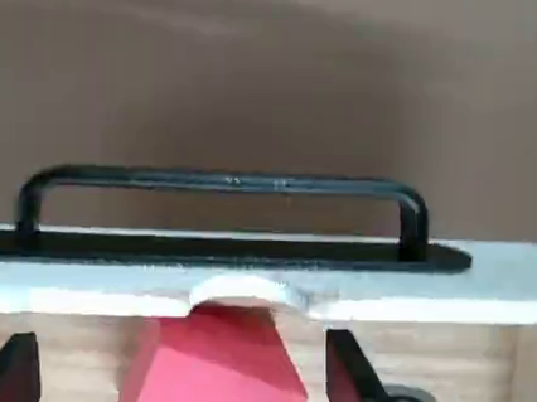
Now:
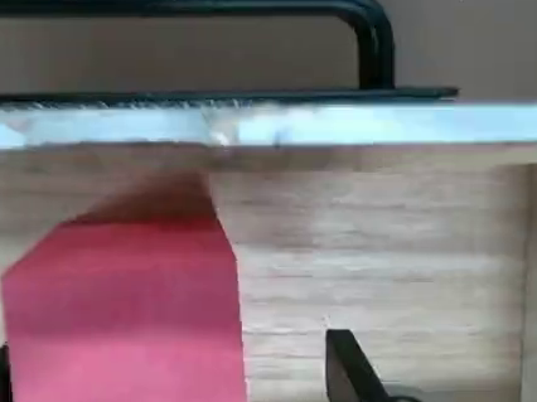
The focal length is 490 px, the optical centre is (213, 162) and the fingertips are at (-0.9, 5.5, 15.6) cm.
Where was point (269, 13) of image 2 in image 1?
[345, 195]
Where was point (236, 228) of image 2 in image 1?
[289, 331]
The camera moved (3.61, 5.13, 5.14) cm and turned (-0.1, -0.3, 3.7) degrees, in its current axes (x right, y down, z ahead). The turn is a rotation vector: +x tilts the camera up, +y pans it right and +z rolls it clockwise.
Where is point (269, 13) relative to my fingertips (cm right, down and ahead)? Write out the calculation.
Same point in image 1: (345, 195)
Lens distortion: small
With the camera's turn undone = (345, 195) rotated by (0.1, 0.3, -3.7) degrees = (350, 186)
Shift in y = 186 − 13 = 173 px
Pixels from centre = 186 − 162 = 24 px
Depth = (focal length × move down − pixels from centre × move ahead) ÷ shift = (490 × 5.13 − 24 × 5.14) ÷ 173 = (2513.7 − 123.36) ÷ 173 = 2390.34 ÷ 173 = 13.8 cm
Right of the camera = (x − centre x) × depth ÷ focal length = (269 − 213) × 13.8 ÷ 490 = 1.6 cm
Down from the camera = (y − centre y) × depth ÷ focal length = (13 − 162) × 13.8 ÷ 490 = -4.2 cm
Offset = (right, down, depth) − fingertips = (1.6, -4.2, 13.8) − (-0.9, 5.5, 15.6) = (2.5, -9.7, -1.8) cm
Between the fingers? no
